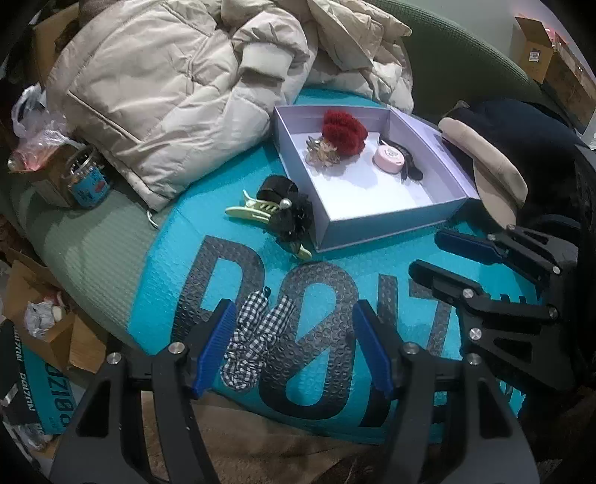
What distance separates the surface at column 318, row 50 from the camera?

From where the picture was taken, the surface at column 318, row 50 is about 13.3 inches away.

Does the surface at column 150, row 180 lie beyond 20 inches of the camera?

No

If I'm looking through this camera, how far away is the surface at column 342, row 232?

Measured from the camera, the surface at column 342, row 232 is 9.1 inches away.

